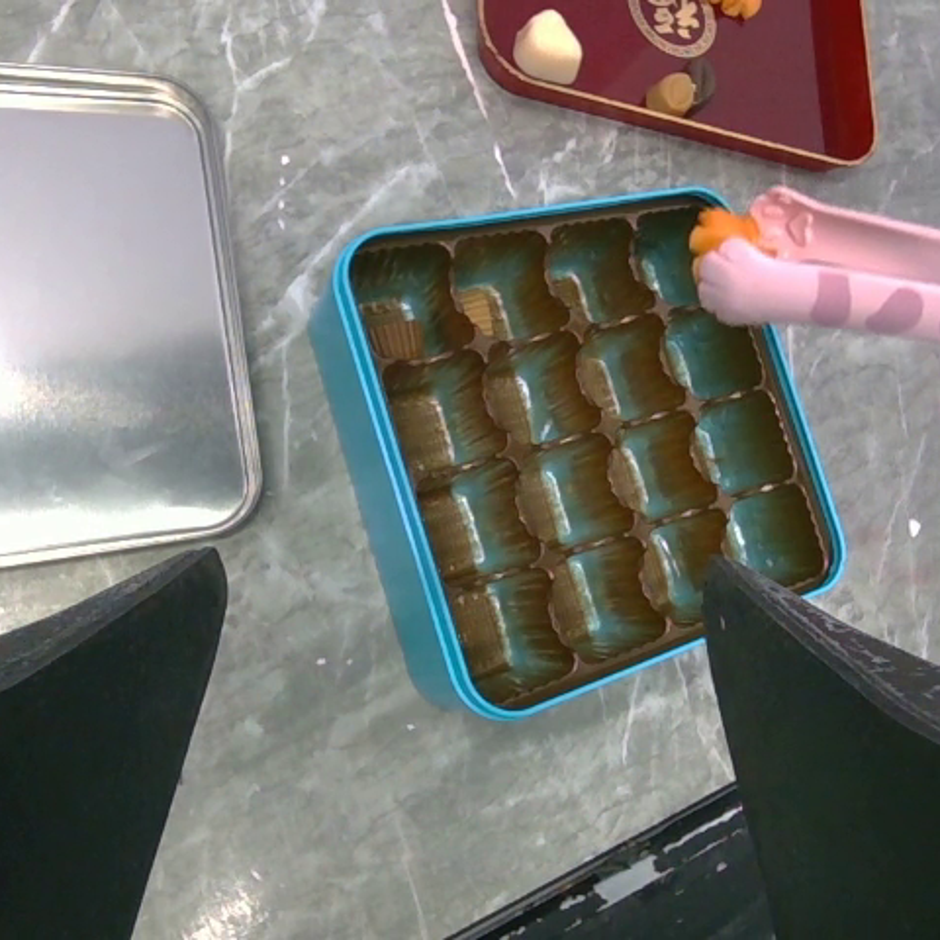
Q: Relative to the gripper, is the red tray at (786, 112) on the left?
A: Nope
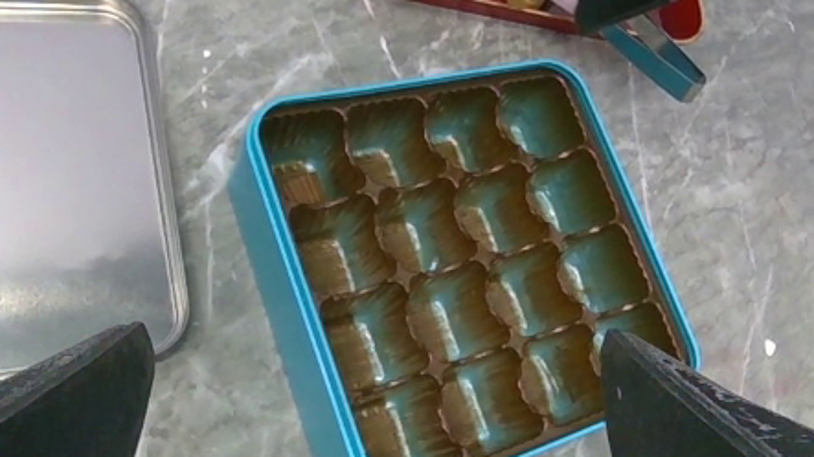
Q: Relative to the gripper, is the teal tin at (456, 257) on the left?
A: Nope
